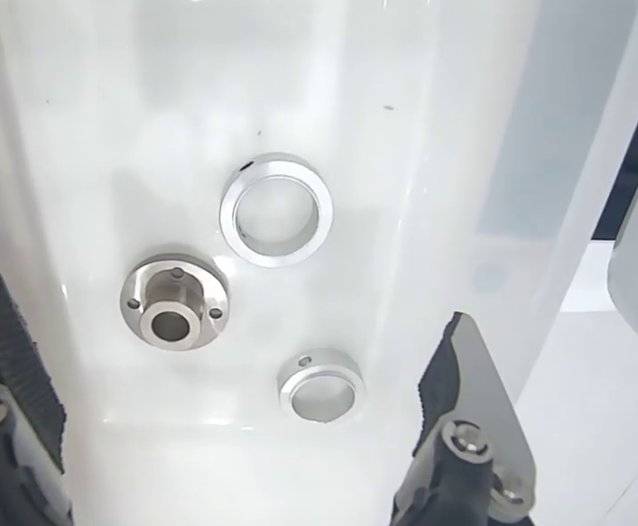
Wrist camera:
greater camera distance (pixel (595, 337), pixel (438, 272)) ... pixel (595, 337)
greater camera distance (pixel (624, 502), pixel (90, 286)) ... pixel (624, 502)
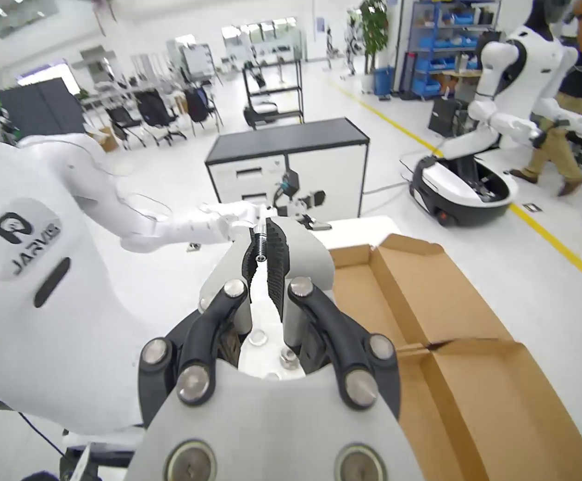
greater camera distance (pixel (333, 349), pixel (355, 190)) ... pixel (355, 190)
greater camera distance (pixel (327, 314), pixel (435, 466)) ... pixel (435, 466)
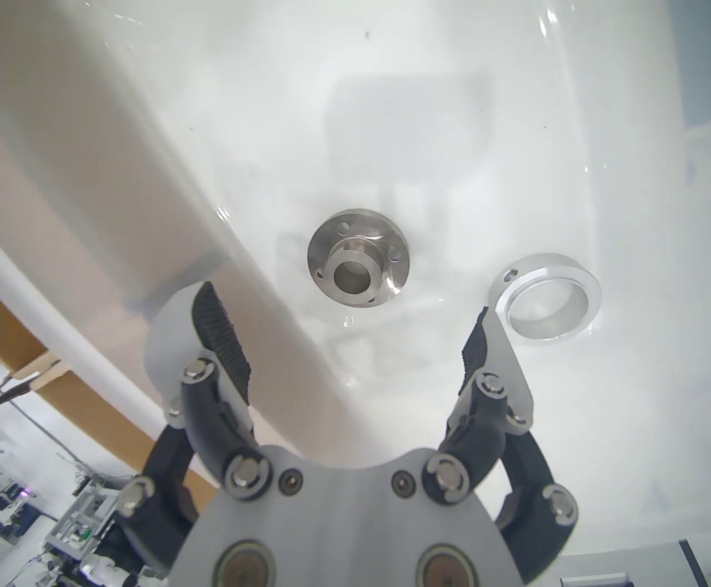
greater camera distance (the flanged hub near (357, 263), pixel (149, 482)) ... flanged hub near (357, 263)
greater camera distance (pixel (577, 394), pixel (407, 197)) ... pixel (577, 394)
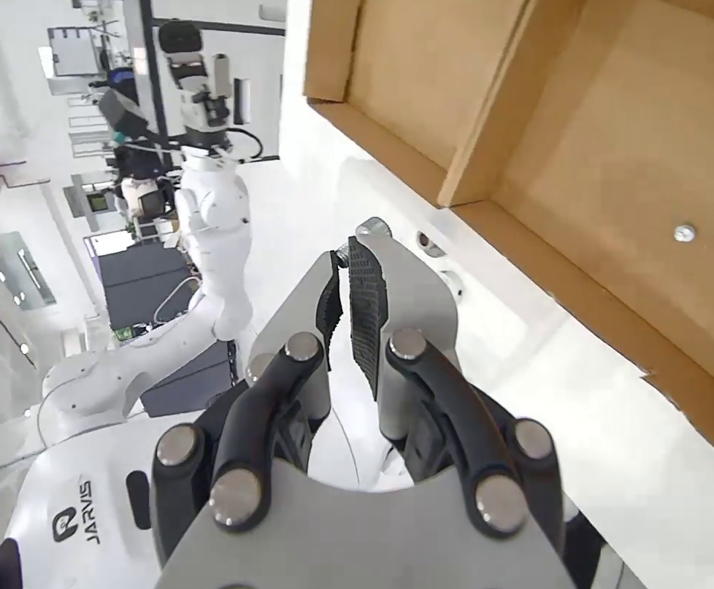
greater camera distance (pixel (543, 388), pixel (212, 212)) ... pixel (212, 212)
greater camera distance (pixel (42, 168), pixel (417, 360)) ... pixel (42, 168)
